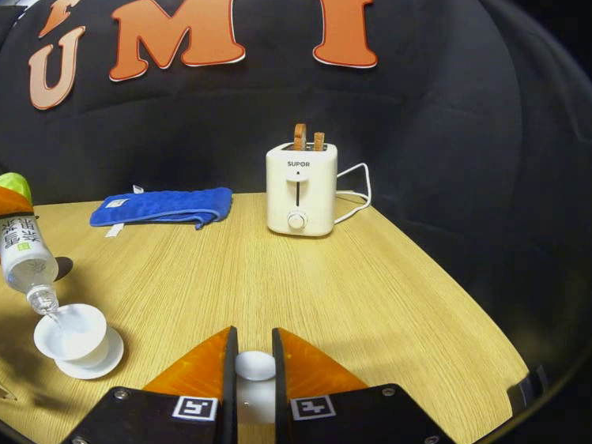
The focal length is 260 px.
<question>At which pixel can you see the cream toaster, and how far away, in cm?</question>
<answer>column 299, row 189, 42.1 cm</answer>
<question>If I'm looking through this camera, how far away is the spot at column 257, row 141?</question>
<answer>about 60.5 cm</answer>
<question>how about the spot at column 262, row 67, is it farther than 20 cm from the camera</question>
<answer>yes</answer>
